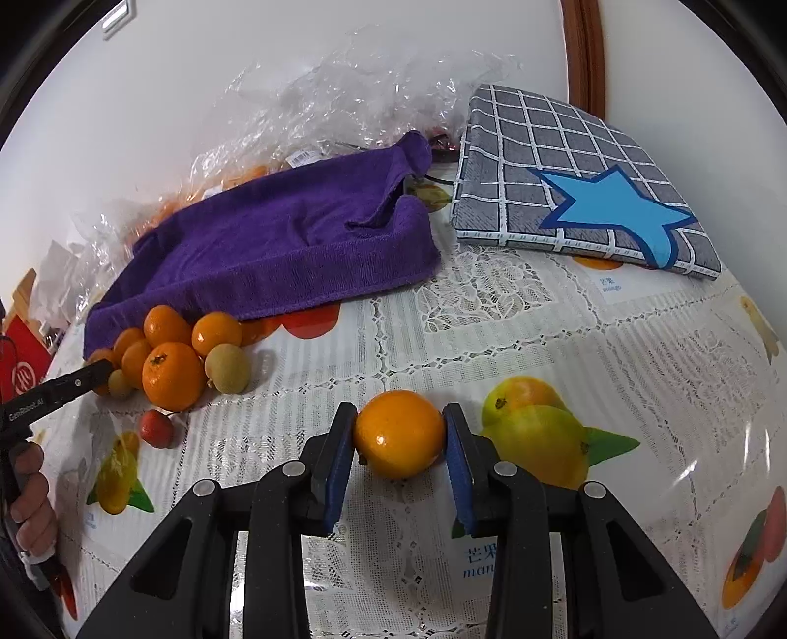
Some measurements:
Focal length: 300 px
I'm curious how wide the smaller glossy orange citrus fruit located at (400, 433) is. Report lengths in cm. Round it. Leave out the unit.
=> 3
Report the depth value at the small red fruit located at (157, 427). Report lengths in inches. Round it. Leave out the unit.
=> 5
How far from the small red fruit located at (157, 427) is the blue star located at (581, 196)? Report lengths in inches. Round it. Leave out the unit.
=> 13
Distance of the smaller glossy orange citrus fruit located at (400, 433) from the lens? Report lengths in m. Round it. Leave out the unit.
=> 0.10
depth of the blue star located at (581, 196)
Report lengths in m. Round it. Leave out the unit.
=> 0.20
